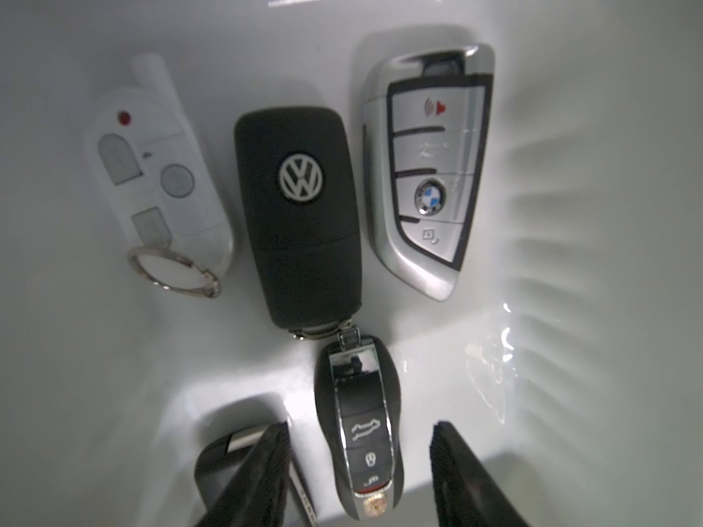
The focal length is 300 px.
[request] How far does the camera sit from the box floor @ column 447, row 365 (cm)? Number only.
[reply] 12.4
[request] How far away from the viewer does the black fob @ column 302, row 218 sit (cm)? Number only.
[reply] 8.5
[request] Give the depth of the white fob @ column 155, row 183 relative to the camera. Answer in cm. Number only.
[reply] 9.5
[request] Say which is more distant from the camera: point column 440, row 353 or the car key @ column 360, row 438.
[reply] point column 440, row 353
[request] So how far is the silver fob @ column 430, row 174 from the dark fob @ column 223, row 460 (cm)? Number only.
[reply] 12.0
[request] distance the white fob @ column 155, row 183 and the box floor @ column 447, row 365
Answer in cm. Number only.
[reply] 12.4
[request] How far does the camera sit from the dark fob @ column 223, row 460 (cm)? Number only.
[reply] 10.9
